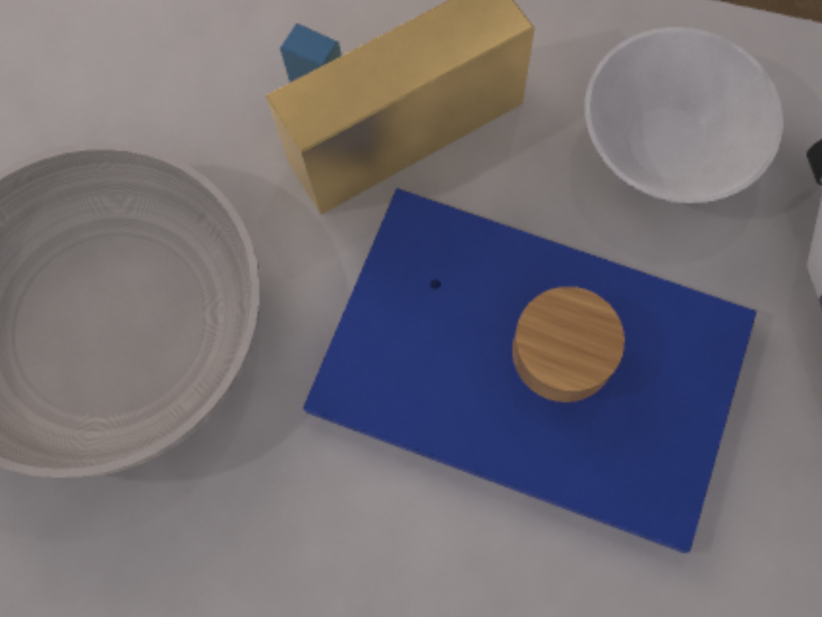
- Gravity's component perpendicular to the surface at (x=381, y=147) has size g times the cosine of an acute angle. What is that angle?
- 90 degrees
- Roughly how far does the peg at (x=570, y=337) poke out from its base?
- 2 centimetres
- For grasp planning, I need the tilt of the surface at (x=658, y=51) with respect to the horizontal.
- 56 degrees
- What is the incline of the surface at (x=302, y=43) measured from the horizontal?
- 2 degrees
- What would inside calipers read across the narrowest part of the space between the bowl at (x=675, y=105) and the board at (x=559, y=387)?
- 3 centimetres
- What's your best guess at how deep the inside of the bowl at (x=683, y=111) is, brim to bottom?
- 3 centimetres
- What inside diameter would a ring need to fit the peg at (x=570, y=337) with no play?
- 4 centimetres
